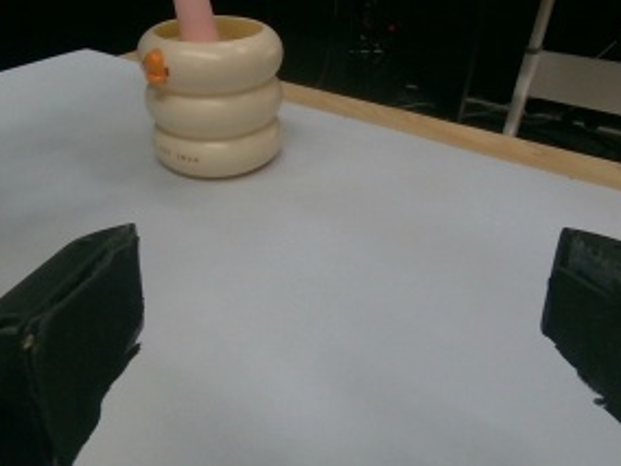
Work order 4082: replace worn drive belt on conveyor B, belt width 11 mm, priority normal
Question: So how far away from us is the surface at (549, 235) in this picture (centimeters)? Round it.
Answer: 31cm.

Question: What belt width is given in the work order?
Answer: 11 mm

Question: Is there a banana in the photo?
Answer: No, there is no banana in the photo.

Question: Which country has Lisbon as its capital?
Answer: Lisbon is the capital of Portugal.

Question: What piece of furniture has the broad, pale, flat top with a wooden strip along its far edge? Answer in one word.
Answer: Table

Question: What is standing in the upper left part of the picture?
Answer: It is a cream-coloured, cup-like container with rounded rings and something pink sticking out of it.

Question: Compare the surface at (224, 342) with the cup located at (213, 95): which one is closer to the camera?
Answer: The surface at (224, 342).

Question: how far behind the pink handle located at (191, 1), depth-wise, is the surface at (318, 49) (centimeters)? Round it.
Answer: 129cm.

